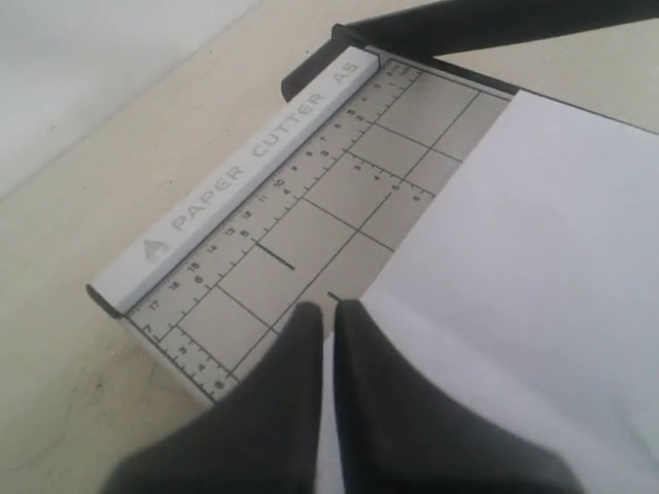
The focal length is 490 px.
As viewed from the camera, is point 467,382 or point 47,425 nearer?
point 467,382

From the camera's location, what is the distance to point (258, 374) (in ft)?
0.270

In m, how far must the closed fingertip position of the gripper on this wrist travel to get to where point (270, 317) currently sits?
0.065

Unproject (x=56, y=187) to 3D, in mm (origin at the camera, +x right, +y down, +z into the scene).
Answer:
(-156, -22, 293)

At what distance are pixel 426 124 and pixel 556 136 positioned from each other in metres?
0.054

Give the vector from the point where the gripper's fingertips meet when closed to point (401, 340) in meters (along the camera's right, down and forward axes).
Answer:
(0.027, 0.011, 0.048)

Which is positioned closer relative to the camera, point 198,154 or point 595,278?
point 595,278

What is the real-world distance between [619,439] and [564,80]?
0.662 ft

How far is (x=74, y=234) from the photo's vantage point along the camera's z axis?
27.0 cm

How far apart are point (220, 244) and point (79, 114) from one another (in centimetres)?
16.9

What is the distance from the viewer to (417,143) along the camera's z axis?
0.719 feet

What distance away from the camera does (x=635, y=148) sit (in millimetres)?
197

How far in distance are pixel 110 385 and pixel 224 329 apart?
72 mm

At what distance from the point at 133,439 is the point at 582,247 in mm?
187

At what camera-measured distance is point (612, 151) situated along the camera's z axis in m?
0.198

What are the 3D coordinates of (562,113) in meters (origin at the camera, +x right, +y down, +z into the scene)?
(0.102, -0.047, 0.213)

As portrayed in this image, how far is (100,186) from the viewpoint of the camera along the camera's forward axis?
0.944 ft

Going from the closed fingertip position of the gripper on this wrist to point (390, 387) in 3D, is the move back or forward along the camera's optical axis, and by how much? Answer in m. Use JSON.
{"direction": "back", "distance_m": 0.042}

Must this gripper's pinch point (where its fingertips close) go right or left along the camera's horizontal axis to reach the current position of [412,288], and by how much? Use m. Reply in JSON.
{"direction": "right", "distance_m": 0.033}

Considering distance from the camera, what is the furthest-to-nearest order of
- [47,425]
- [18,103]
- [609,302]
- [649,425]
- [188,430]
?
[18,103], [47,425], [609,302], [649,425], [188,430]

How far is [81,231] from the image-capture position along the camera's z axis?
0.885 feet

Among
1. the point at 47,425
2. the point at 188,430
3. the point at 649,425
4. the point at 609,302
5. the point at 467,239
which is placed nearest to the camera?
the point at 188,430

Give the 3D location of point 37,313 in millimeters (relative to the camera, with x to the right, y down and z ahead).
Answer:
(-139, 43, 244)

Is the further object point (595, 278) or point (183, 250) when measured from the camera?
point (183, 250)

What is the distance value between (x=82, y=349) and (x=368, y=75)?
187 millimetres

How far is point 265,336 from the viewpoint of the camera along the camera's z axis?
179mm

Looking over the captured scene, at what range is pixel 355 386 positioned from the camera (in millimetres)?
79
